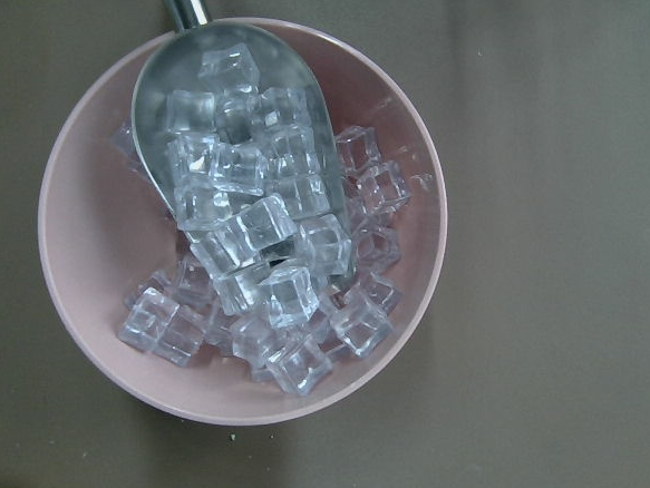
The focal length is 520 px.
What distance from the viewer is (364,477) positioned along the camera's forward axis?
0.33 meters

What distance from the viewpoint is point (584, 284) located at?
339 millimetres

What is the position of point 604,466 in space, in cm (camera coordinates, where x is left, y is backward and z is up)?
(-18.1, -32.9, -14.4)

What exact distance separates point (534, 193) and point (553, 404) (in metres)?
0.14

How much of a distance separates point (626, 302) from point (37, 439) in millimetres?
401

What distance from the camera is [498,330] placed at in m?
0.34

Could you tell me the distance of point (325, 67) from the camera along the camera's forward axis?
0.28 metres

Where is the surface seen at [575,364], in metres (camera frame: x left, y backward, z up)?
(-0.165, -0.335, -0.080)

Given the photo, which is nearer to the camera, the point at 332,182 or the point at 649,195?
the point at 332,182

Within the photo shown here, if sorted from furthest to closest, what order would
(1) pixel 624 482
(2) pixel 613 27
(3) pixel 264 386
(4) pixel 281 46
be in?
(2) pixel 613 27 → (1) pixel 624 482 → (3) pixel 264 386 → (4) pixel 281 46

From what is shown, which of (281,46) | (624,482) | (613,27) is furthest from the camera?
(613,27)

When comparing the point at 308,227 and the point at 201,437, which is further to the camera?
the point at 201,437

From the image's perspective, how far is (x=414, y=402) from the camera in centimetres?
33.7

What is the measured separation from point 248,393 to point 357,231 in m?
0.11

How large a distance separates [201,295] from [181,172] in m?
0.07

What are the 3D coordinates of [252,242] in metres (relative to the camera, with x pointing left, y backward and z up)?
(0.036, -0.260, 0.001)

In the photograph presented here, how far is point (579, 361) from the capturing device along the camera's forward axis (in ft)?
1.10

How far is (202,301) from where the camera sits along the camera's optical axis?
0.29m

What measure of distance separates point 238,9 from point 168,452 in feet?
1.01

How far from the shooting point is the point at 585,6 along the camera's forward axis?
355mm

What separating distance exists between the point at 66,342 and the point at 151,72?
0.655 ft

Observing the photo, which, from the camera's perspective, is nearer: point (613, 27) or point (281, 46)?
point (281, 46)

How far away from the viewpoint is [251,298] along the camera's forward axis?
10.42 inches
